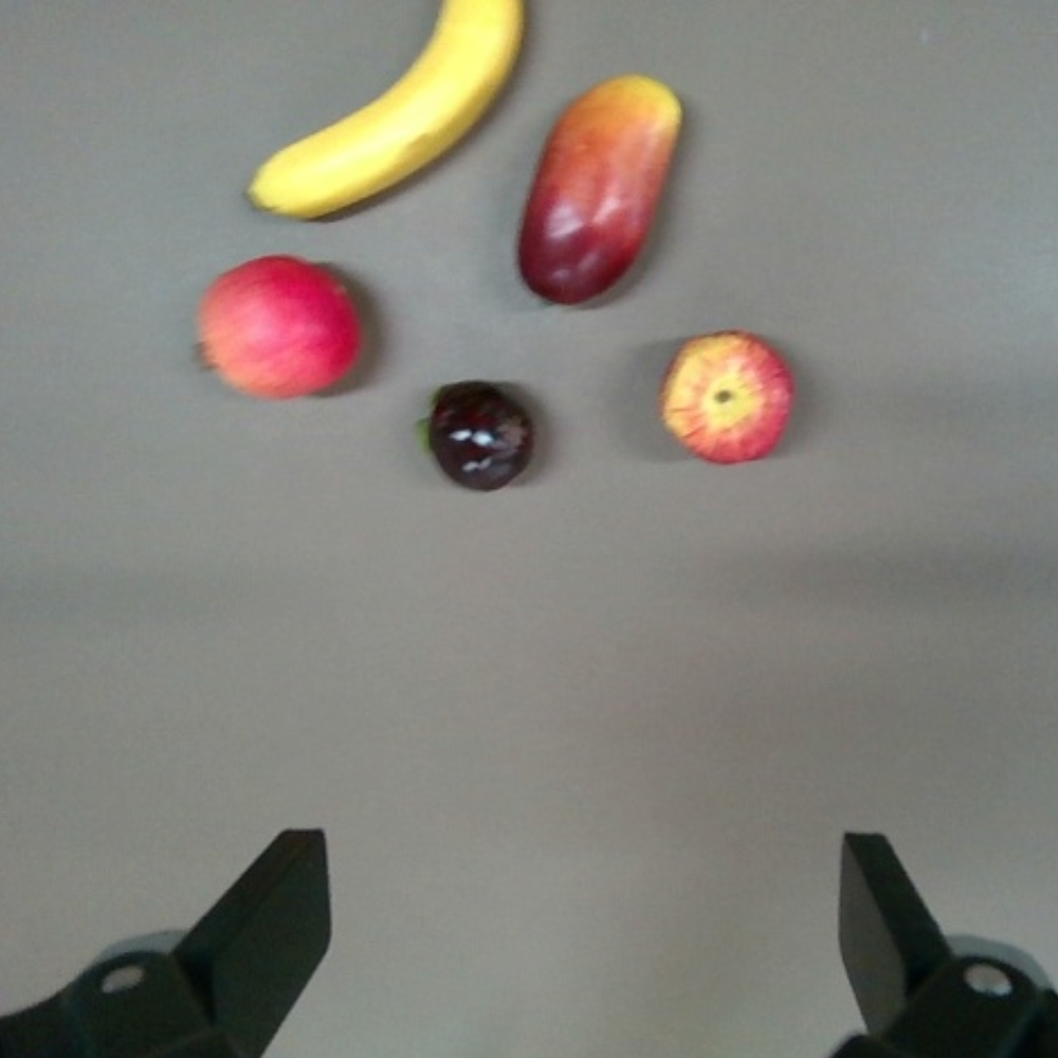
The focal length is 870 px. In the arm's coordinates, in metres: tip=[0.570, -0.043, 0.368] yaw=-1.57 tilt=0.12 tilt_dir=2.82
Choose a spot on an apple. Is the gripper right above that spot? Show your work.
Apple: at (731, 398)
Spot straight below the gripper: (645, 526)
Gap right in the picture ≈ 0.047 m
Gap up in the picture ≈ 0.078 m
Picture right, in the arm's axes = (cos(yaw), sin(yaw)) = (cos(-1.57), sin(-1.57)) = (0.001, -1.000)
Picture up, in the arm's axes = (-sin(yaw), cos(yaw)) = (1.000, 0.001)
Move = gap right × picture right + gap up × picture up = 0.047 × (0.001, -1.000) + 0.078 × (1.000, 0.001) = (0.078, -0.047) m
Goal = tip + move = (0.570, -0.043) + (0.078, -0.047) = (0.648, -0.090) m
Length of the move = √(0.078² + (-0.047)²) = 0.091 m
Lined up (within 0.02 m)? 0.091 ≥ 0.02, so no
